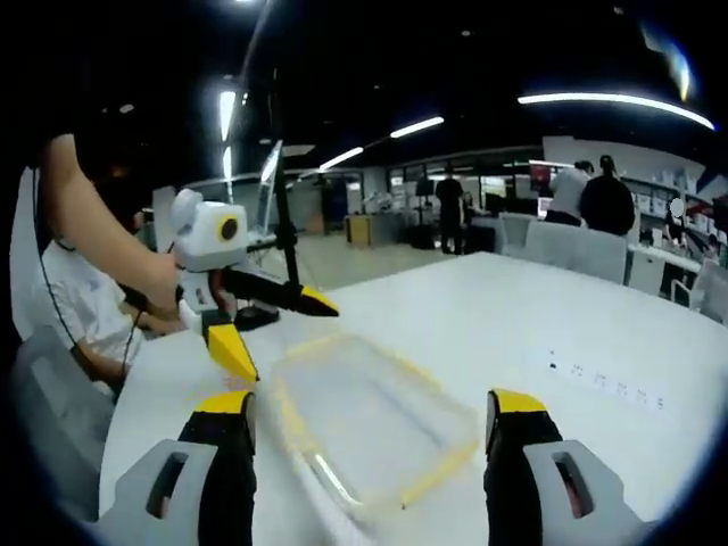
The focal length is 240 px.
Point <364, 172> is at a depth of 5.00 m.
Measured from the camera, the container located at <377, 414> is 0.23 m away.
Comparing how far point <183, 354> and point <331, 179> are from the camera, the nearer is point <183, 354>.
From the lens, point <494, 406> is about 0.08 m away.
